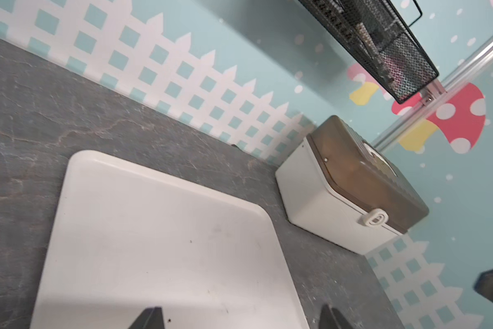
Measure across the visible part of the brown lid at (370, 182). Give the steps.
Physical size ≈ 33.2 cm
Edge pixels: (311, 132), (416, 222)
Size in the image = sqrt((416 - 311)^2 + (222 - 132)^2) = 138 px
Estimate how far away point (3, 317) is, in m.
0.233
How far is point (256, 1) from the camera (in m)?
0.541
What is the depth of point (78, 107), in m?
0.445
